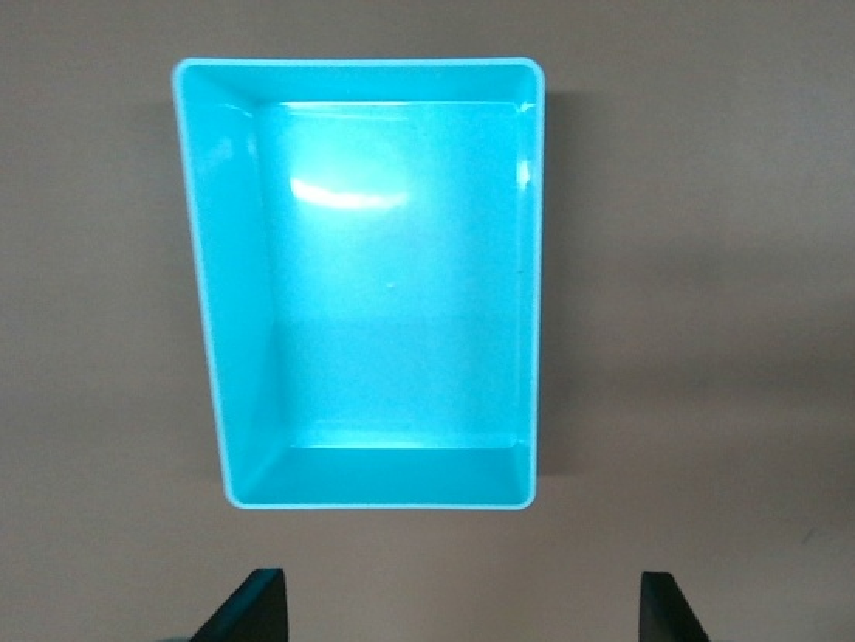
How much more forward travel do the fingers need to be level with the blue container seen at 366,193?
35.5 cm
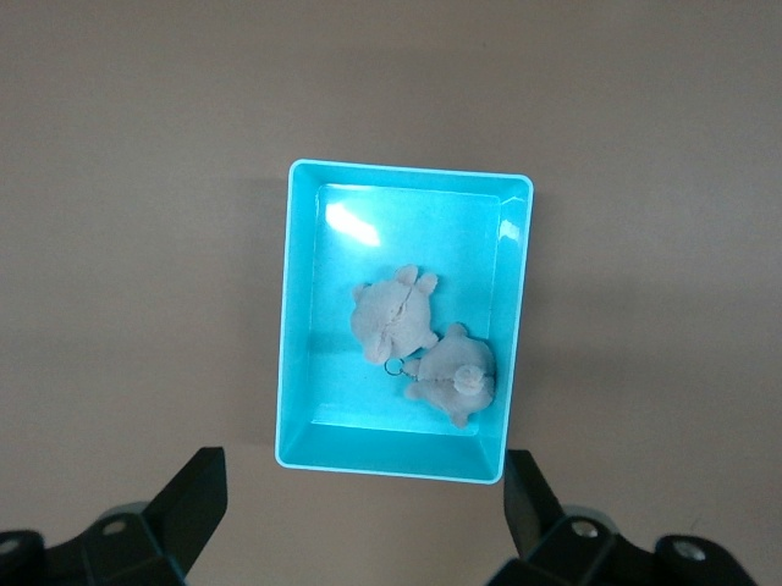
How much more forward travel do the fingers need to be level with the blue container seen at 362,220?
41.8 cm
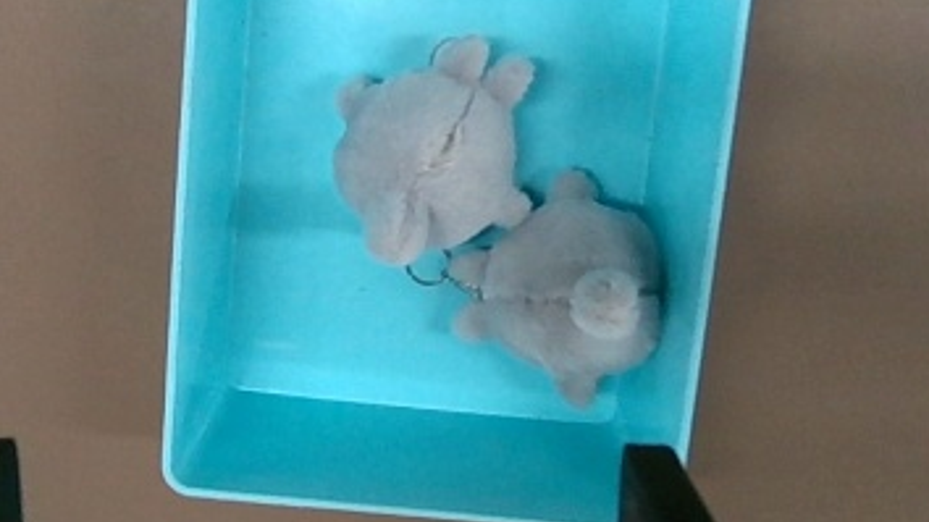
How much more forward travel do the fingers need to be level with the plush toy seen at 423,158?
33.2 cm
